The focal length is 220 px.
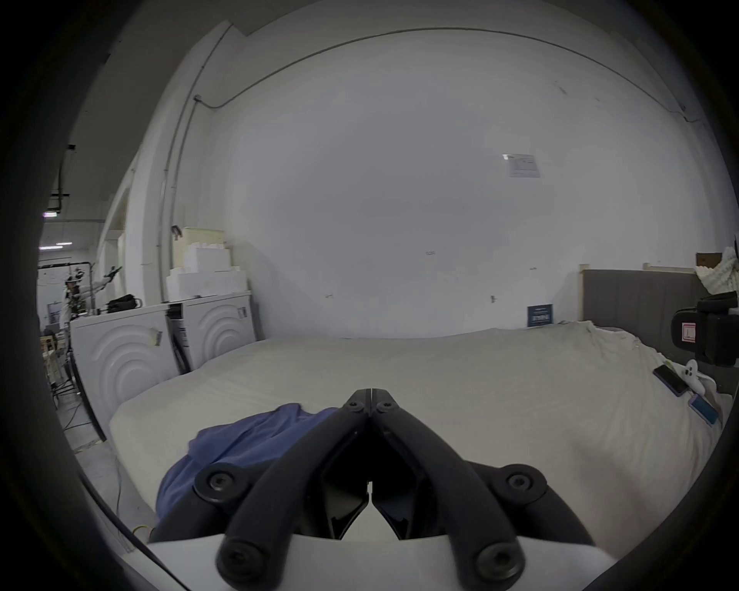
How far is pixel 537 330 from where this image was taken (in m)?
0.928

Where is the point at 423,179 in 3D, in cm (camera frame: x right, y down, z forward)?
(31.2, -68.5, 114.1)

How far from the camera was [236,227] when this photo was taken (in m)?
1.555

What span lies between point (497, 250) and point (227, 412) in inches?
55.61

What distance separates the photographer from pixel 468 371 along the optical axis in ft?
2.203

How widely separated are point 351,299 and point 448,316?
1.916 ft

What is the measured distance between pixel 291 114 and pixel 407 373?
2028mm

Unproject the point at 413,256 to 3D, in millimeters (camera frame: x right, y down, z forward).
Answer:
(245, -225, 1211)

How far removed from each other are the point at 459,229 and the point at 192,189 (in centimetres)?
246.2

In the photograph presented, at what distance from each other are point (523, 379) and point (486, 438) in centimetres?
29.0

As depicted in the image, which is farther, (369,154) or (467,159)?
(369,154)

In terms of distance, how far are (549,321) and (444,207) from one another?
3.053ft

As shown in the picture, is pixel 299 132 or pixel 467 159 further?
pixel 299 132

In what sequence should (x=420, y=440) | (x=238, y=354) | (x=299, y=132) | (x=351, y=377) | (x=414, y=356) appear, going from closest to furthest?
(x=420, y=440) → (x=351, y=377) → (x=414, y=356) → (x=238, y=354) → (x=299, y=132)

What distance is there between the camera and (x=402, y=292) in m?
1.248

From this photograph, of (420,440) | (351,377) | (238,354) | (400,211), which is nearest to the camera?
(420,440)

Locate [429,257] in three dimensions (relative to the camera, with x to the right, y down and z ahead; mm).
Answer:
(334, -218, 1186)

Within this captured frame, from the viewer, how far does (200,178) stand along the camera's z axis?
162.3 centimetres

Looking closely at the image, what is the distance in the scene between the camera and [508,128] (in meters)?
0.936

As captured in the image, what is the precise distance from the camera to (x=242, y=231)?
60.56 inches

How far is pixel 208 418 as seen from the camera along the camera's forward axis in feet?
1.488

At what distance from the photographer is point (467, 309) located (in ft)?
3.797

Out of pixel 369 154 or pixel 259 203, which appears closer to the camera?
pixel 369 154
